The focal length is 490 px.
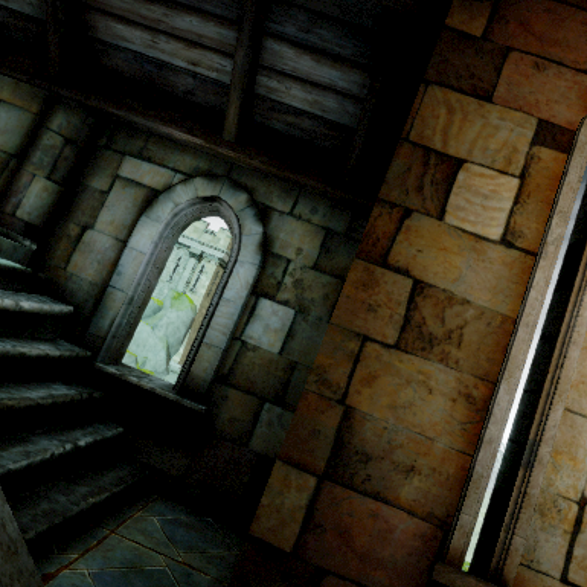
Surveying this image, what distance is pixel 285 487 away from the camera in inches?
111

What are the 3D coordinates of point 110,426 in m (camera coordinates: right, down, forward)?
(-1.61, 1.16, 4.52)

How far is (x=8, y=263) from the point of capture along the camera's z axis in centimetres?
425

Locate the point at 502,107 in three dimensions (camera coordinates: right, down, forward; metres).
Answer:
(1.36, -1.21, 3.02)

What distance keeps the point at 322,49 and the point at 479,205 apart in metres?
2.10

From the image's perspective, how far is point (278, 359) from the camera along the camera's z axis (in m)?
4.70

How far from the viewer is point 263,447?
4600 mm

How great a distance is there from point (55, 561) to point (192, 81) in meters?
3.96

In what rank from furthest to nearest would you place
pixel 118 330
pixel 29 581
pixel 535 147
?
pixel 118 330 → pixel 535 147 → pixel 29 581

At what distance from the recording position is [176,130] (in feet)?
15.6

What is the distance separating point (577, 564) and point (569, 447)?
1.98 feet

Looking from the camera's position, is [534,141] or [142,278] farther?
[142,278]

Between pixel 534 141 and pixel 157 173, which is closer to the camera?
pixel 534 141

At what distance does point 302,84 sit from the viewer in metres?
4.28

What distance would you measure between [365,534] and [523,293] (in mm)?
1654

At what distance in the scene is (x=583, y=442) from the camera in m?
2.72

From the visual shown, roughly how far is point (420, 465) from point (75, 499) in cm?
235

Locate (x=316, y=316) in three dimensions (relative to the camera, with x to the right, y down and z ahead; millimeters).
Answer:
(233, 203, 4721)

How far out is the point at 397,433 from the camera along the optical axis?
9.22 feet

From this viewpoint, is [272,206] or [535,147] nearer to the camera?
[535,147]

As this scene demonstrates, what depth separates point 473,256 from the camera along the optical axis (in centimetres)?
291

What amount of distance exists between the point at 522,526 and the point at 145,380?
3.43m

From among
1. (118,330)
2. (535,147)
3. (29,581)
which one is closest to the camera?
(29,581)
